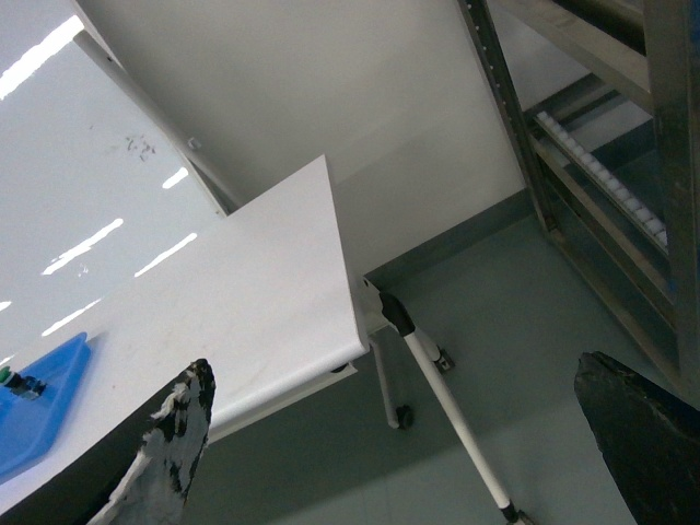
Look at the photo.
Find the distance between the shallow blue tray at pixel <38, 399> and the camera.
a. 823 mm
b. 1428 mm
a. 823 mm
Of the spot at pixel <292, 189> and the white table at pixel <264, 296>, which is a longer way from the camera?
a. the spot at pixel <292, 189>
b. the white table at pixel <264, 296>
a. the spot at pixel <292, 189>
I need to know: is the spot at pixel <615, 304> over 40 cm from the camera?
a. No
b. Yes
b. Yes
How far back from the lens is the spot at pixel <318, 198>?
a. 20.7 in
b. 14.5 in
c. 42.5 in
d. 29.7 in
d. 29.7 in
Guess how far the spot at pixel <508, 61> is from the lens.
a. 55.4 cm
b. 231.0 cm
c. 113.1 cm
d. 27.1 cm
c. 113.1 cm
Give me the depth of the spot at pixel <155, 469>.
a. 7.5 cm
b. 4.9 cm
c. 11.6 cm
a. 7.5 cm
